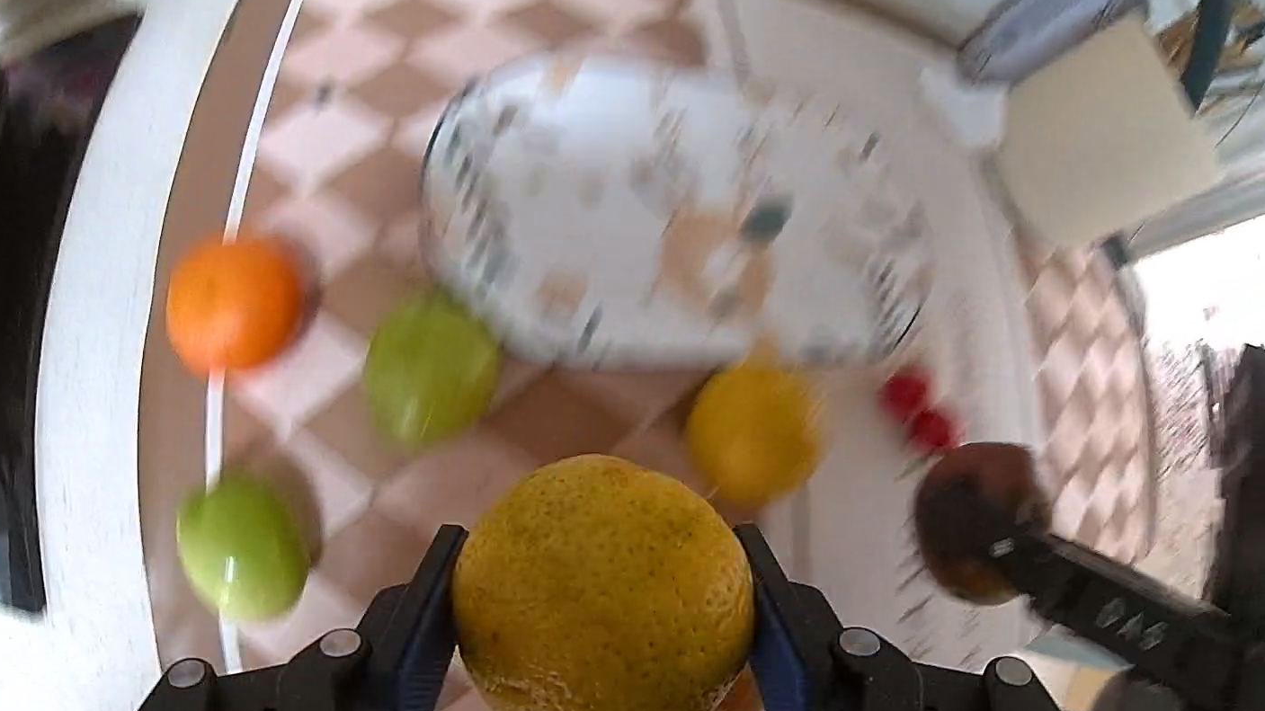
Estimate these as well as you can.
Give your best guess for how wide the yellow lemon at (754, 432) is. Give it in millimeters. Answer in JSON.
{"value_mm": 62}
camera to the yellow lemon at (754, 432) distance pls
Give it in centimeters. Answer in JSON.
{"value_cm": 21.8}
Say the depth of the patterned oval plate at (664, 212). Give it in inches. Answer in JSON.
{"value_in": 10.9}
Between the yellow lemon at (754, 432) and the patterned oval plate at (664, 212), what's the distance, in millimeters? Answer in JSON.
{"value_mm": 129}
